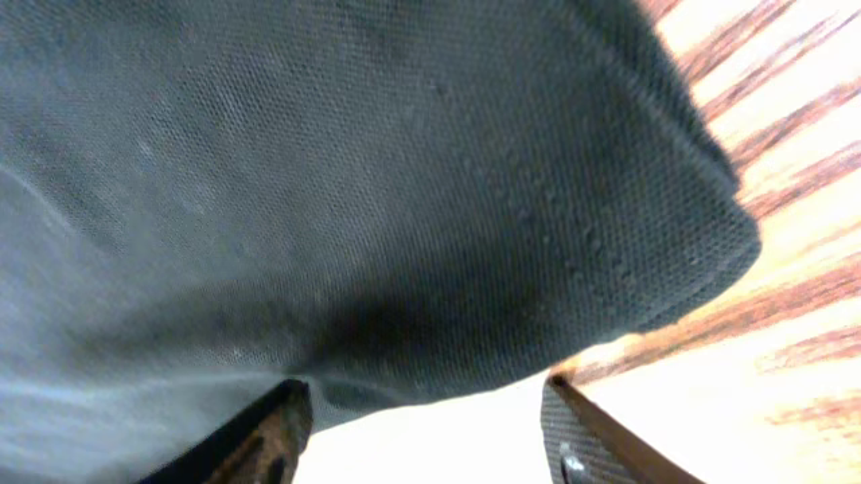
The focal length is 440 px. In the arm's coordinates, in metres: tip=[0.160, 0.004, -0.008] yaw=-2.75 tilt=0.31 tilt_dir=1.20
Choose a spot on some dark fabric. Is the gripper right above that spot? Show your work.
Dark fabric: pixel (369, 196)
Going straight down, the gripper lands at: (425, 400)
Gap right in the picture ≈ -0.011 m
Gap up in the picture ≈ 0.047 m
Picture right, in the arm's axes = (cos(yaw), sin(yaw)) = (cos(-2.75), sin(-2.75)) = (-0.924, -0.382)
Picture up, in the arm's axes = (-sin(yaw), cos(yaw)) = (0.382, -0.924)
Move = gap right × picture right + gap up × picture up = -0.011 × (-0.924, -0.382) + 0.047 × (0.382, -0.924) = (0.028, -0.039) m
Goal = tip + move = (0.160, 0.004) + (0.028, -0.039) = (0.188, -0.035) m
Distance to move = √(0.028² + (-0.039)²) = 0.048 m
Lined up (within 0.02 m)? 0.048 ≥ 0.02, so no
